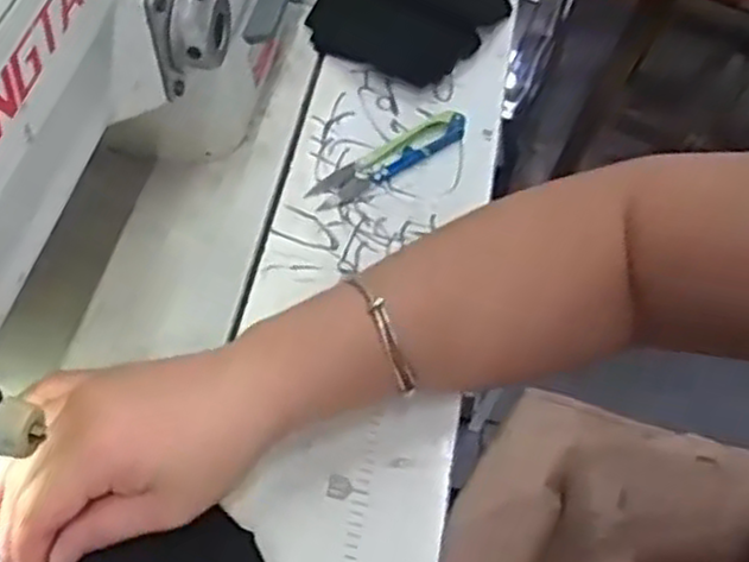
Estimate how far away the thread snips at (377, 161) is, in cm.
52.7
